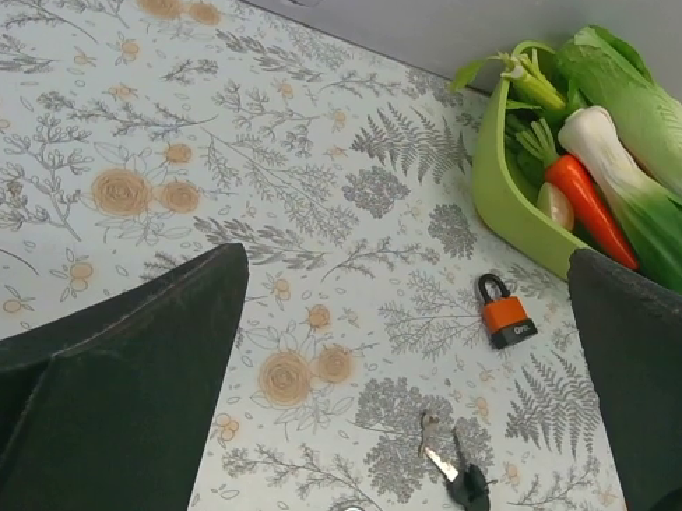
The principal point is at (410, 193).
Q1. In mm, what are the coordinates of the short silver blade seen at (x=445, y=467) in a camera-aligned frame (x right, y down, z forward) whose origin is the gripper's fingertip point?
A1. (28, 198, 280)

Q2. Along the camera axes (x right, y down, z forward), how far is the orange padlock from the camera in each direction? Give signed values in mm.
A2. (90, 120, 511)

